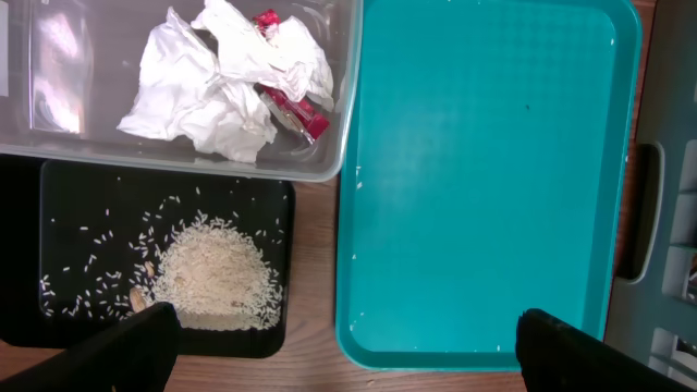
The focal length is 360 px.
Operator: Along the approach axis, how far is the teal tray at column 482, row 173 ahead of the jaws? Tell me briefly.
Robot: That'd be 0.28m.
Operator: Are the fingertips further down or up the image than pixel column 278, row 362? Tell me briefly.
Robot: In the image, the fingertips appear further up.
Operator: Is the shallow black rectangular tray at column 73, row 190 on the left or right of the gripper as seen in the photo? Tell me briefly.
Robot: From what I can see, left.
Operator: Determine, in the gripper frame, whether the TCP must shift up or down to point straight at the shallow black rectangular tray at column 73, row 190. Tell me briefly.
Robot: Move the gripper down.
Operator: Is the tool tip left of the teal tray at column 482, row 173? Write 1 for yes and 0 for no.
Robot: 1
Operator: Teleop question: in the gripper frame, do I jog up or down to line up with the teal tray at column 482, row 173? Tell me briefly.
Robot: Shift down.
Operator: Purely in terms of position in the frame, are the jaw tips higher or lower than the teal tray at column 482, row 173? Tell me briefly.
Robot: The jaw tips are lower in the frame.
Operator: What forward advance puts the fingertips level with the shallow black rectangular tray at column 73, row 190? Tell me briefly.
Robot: Estimated 0.25m.
